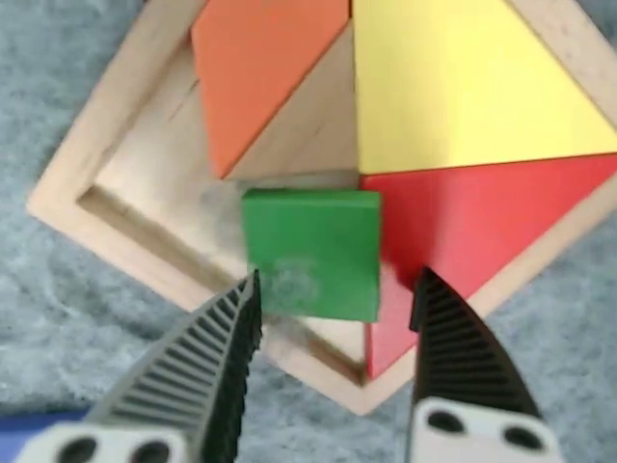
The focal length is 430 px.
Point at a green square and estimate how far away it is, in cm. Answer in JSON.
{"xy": [310, 251], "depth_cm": 11.7}
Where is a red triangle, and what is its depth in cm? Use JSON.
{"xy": [482, 222], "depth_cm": 12.1}
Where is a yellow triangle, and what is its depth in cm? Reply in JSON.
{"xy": [463, 87], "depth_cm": 10.7}
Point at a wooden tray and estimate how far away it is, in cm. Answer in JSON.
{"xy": [67, 193], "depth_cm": 11.5}
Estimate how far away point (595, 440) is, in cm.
17.2
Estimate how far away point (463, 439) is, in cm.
7.1
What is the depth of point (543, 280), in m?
0.141
